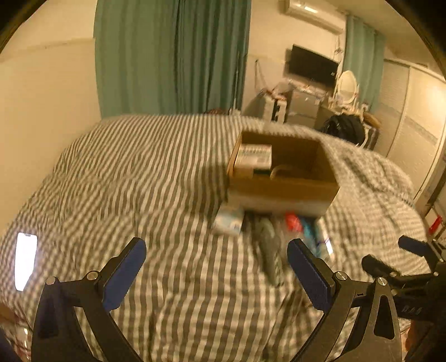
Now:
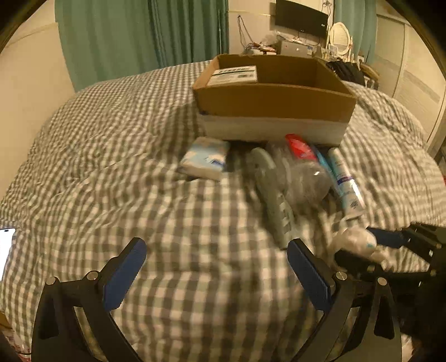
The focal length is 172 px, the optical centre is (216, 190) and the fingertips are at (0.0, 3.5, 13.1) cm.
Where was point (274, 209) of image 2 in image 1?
[271, 262]
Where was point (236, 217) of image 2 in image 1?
[246, 264]
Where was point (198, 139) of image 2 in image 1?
[223, 205]
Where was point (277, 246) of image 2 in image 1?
[271, 284]
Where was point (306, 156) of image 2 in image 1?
[296, 229]
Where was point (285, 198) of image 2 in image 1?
[278, 255]
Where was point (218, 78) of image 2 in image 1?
[242, 160]
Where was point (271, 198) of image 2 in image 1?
[269, 255]
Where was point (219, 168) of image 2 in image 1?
[238, 232]
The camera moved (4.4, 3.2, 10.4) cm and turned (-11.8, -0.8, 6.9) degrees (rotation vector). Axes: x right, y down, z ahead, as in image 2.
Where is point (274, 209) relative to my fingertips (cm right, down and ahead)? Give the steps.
Same point in image 1: (271, 262)
Lens distortion: too large to triangulate
Estimated depth ≈ 16.5 cm
Right of the camera ≈ 5.8 cm
Down from the camera ≈ 1.9 cm
Offset = (right, down, depth) - fingertips = (5.8, 1.9, 16.5) - (0.0, 3.5, 13.1) = (5.8, -1.6, 3.4) cm
Would closing now pinch that exact spot? no
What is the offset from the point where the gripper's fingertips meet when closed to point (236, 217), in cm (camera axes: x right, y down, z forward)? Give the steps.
Same point in image 1: (246, 264)
Lens distortion: too large to triangulate
Estimated depth ≈ 17.5 cm
Right of the camera = (x - centre x) * depth / focal length = (236 - 216) * 17.5 / 172 = 2.0 cm
Down from the camera = (y - centre y) * depth / focal length = (217 - 190) * 17.5 / 172 = 2.7 cm
Offset = (right, down, depth) - fingertips = (2.0, 2.7, 17.5) - (0.0, 3.5, 13.1) = (2.0, -0.8, 4.4) cm
Would closing now pinch that exact spot? no
